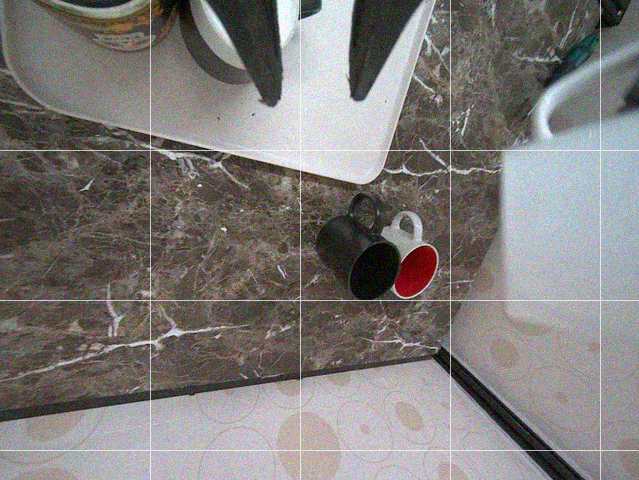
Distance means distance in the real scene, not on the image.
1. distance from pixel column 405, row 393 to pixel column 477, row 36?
about 620 mm
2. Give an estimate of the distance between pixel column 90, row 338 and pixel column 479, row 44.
about 636 mm
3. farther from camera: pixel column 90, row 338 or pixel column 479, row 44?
pixel column 479, row 44
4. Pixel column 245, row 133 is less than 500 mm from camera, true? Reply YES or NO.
YES
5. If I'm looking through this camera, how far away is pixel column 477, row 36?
about 389 mm
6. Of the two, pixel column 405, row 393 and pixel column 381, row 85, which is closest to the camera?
pixel column 381, row 85
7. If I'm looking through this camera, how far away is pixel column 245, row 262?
about 364 mm
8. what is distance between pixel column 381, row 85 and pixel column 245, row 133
about 187 mm
